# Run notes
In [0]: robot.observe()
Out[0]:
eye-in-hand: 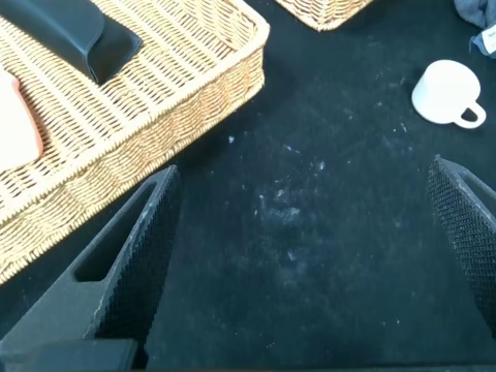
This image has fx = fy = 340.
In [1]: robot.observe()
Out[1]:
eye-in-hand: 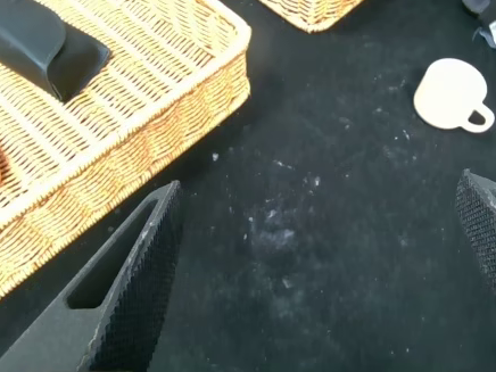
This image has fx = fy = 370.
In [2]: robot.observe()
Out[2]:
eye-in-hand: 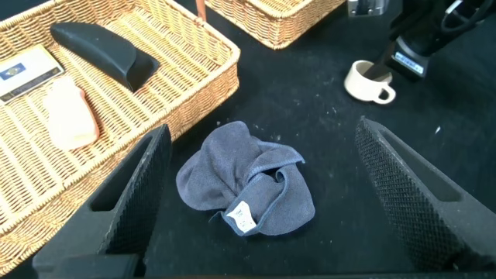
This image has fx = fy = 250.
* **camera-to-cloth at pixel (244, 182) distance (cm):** 26.8
